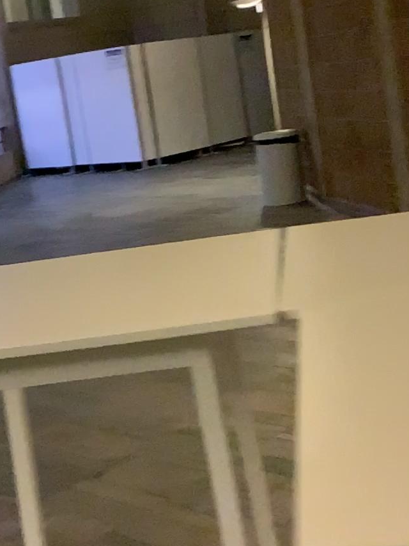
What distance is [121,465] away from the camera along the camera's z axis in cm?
401

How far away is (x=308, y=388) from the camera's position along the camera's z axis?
909mm

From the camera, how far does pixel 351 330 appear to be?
107 centimetres

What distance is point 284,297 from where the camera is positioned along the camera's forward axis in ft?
4.19

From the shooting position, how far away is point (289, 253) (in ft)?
4.82

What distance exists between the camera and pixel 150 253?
165 centimetres

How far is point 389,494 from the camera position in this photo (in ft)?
2.25

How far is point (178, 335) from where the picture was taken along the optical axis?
1276 millimetres
